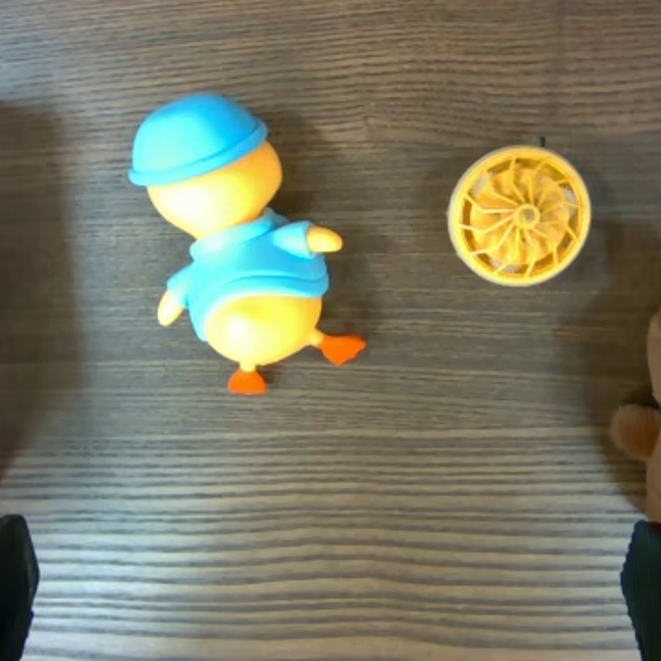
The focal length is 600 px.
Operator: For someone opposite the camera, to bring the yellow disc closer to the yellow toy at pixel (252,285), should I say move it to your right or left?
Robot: right
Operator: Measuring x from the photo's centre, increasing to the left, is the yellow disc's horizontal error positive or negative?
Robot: negative
